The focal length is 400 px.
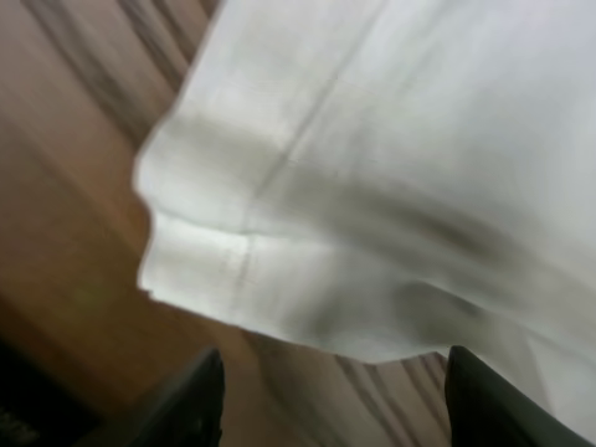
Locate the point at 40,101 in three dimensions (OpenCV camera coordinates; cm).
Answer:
(-6.5, -3.1, 10.9)

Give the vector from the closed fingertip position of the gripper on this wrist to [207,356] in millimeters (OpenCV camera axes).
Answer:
(-28, -5, -6)

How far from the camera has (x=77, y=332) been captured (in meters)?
0.150

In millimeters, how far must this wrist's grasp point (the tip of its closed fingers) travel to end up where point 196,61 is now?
81

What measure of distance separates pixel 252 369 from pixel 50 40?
11.6cm

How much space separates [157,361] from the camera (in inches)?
5.95

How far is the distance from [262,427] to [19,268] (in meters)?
0.104

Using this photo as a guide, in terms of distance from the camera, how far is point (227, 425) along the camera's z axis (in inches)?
6.46

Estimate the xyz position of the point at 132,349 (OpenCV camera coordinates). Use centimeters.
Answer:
(-5.9, 4.5, 15.0)

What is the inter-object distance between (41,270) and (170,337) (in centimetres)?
4.6

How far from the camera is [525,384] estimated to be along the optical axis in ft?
0.434

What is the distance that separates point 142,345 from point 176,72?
96mm

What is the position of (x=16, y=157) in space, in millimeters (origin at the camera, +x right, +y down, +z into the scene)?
(-77, -18, 118)

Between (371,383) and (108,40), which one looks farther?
(371,383)

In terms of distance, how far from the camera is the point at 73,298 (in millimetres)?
142

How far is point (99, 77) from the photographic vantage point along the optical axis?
103 millimetres

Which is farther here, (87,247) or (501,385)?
(87,247)

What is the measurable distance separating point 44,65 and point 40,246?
57 millimetres

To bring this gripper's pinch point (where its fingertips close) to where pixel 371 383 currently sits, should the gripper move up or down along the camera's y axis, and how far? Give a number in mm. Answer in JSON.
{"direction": "down", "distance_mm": 24}

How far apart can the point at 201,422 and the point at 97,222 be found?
70 millimetres

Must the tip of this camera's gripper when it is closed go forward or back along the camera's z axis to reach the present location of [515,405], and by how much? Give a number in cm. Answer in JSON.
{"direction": "back", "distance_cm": 3.2}

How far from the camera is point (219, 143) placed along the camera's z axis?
0.114 meters

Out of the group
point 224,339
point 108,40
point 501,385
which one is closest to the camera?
point 501,385

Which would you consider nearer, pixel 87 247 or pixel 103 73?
pixel 103 73

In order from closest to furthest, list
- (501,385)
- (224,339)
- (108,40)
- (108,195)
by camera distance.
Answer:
1. (501,385)
2. (108,40)
3. (108,195)
4. (224,339)

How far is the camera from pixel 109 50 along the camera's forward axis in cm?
10.0

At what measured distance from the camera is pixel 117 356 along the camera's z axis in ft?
0.502
